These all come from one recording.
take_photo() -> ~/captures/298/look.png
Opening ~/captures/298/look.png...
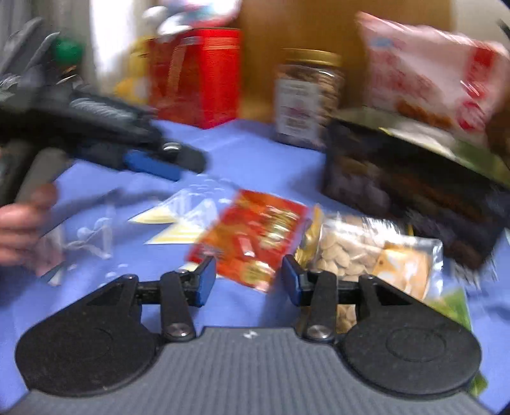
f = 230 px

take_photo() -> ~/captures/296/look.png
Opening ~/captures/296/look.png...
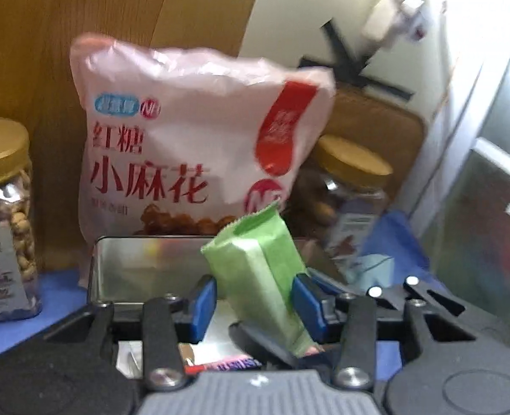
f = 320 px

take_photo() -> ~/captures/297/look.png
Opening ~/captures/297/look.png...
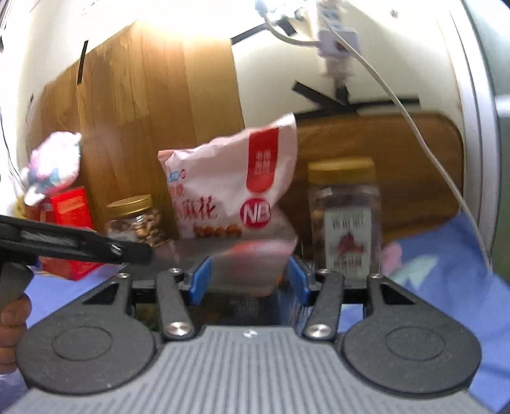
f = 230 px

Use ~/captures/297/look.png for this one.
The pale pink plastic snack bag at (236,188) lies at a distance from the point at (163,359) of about 29.2 cm.
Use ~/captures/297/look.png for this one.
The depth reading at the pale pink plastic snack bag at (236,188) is 33.0 cm.
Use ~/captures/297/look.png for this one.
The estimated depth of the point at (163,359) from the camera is 4.4 cm.
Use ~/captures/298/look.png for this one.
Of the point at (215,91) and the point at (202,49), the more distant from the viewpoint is the point at (215,91).
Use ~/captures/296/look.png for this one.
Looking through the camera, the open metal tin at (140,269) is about 24.0 cm away.
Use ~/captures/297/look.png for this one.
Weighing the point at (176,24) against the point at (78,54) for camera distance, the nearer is the point at (176,24).
